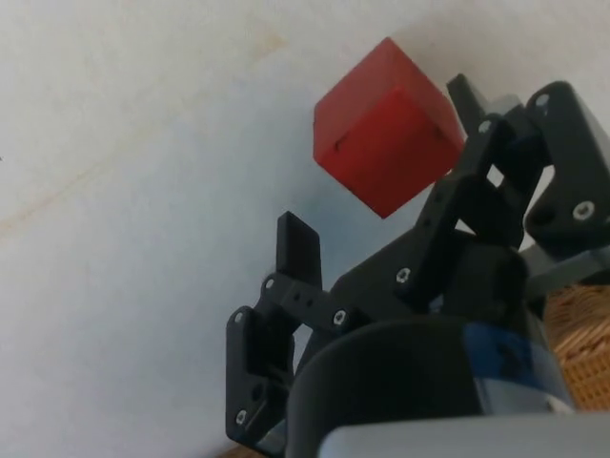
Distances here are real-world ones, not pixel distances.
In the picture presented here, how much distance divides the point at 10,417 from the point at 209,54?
37.1 centimetres

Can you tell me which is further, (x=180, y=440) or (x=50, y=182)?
(x=180, y=440)

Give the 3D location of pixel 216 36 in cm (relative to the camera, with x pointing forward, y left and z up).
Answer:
(26.9, 4.2, 9.3)

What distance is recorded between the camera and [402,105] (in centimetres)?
23.3

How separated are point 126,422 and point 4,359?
0.359ft

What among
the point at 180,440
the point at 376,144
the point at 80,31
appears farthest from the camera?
the point at 180,440

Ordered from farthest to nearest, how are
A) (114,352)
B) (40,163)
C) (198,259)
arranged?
(114,352) → (198,259) → (40,163)

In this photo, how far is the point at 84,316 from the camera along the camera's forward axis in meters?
0.40

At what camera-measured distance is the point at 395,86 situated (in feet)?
0.75

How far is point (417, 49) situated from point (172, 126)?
0.13 metres

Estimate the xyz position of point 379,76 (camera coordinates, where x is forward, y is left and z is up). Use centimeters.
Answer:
(24.5, -3.1, 6.9)

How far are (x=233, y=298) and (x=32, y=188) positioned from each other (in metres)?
0.14

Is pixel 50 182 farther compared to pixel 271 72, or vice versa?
pixel 50 182

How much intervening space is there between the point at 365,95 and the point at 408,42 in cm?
4.2

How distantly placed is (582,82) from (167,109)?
20.2 cm

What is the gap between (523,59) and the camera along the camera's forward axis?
0.27m

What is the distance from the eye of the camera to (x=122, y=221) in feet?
1.13

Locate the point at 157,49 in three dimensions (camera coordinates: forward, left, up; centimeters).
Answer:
(27.4, 7.0, 8.9)

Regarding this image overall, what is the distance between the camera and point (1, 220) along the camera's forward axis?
1.135 ft

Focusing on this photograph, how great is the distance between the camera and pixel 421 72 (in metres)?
0.27

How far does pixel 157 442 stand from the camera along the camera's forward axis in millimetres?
501

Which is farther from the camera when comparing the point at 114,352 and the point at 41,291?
the point at 114,352

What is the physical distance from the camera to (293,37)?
26.8 cm
